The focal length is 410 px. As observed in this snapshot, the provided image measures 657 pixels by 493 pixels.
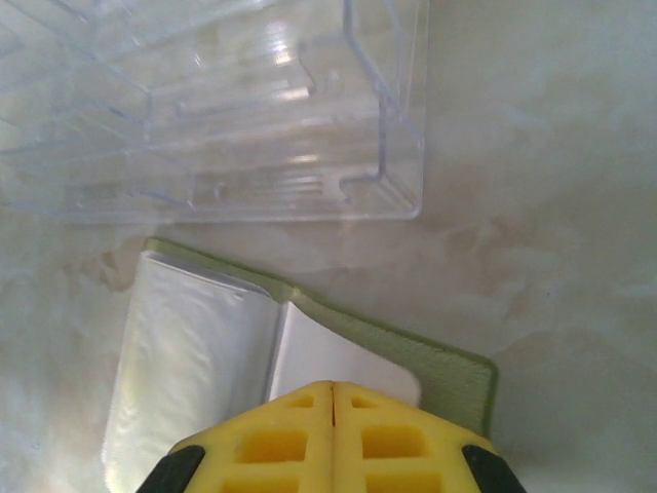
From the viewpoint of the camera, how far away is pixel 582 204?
0.103m

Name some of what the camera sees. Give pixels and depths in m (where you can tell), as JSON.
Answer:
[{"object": "clear tray", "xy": [236, 113]}, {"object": "card holder", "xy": [204, 339], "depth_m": 0.164}, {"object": "table", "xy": [543, 206], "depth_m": 0.108}]

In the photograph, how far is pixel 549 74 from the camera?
108 mm

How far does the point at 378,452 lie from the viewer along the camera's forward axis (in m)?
0.072

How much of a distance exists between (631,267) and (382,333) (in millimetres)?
68

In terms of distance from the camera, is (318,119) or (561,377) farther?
(318,119)

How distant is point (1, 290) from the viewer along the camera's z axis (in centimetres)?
25.2

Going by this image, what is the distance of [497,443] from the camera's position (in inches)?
4.35

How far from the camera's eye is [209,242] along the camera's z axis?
166mm

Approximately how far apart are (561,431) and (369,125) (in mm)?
104

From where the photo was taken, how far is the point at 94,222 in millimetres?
206

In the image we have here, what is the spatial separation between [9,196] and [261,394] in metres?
0.222

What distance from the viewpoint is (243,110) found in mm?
160

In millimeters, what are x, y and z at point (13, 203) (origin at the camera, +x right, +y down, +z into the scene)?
(-196, -29, 249)

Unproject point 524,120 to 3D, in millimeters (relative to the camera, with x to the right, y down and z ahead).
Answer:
(54, -36, 111)

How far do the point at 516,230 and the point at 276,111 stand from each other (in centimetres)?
9.5

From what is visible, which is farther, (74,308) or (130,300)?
(74,308)

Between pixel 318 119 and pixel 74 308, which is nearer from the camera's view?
pixel 318 119
